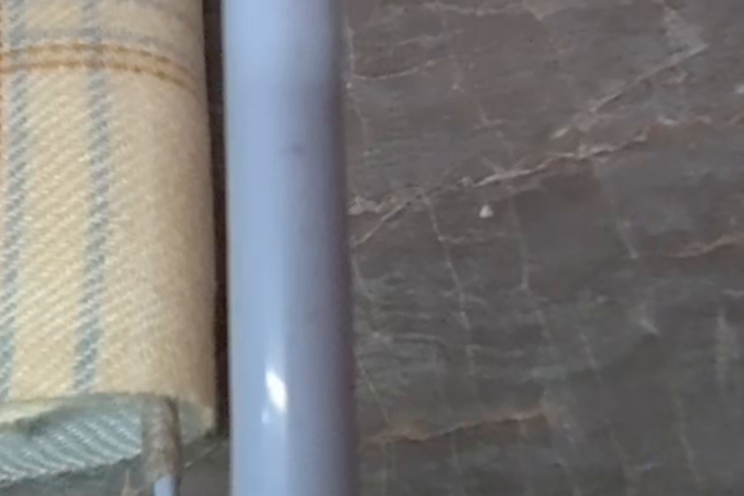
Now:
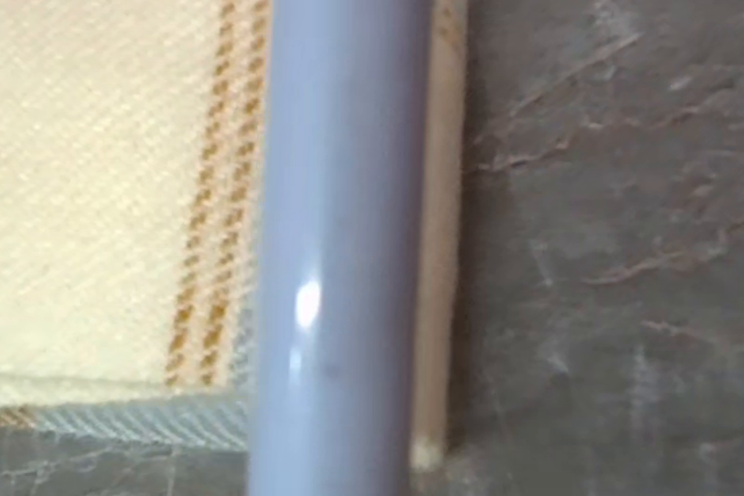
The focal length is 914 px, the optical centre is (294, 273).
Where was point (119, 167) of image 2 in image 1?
moved
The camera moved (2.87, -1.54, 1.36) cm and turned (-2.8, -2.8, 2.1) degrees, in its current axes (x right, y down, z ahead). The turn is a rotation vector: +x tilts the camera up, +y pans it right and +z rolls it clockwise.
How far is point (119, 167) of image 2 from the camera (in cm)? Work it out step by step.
In image 1: it moved, so can't triangulate
Depth by eye ≈ 15.5 cm
